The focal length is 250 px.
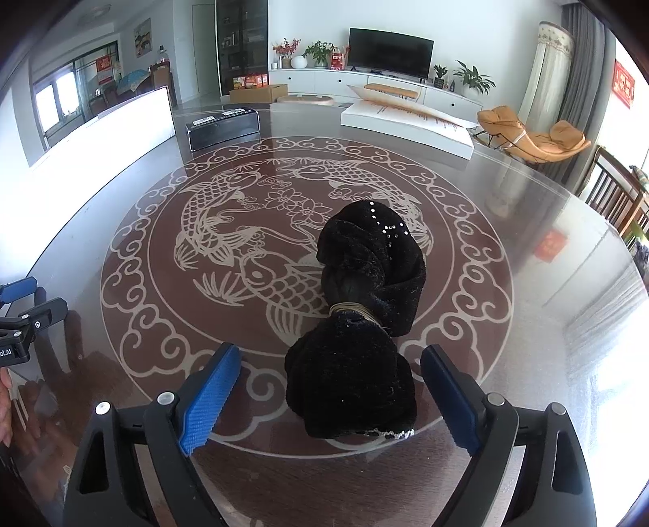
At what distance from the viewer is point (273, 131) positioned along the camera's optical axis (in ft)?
1.021

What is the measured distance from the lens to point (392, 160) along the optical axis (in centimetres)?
26.4

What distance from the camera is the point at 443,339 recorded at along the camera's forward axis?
0.425ft

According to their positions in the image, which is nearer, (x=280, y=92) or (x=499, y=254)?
(x=499, y=254)

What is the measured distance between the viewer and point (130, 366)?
0.107 metres

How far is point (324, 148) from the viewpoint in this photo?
10.69 inches

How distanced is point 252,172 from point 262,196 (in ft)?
0.163

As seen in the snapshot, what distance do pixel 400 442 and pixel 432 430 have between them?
0.018 meters

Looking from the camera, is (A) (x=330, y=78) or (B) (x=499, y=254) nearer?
(B) (x=499, y=254)

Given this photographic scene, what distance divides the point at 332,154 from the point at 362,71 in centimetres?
278.5

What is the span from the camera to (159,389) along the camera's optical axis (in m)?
0.102

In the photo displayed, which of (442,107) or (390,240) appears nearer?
(390,240)

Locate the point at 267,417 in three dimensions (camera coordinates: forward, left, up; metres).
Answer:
(0.102, 0.029, -0.065)

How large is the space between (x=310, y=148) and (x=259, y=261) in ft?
0.609

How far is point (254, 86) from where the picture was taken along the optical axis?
7.143 feet

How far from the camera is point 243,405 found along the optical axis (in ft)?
0.342

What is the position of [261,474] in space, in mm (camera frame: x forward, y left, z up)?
(84, 31, -88)

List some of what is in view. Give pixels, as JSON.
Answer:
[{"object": "glass table", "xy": [548, 292]}]
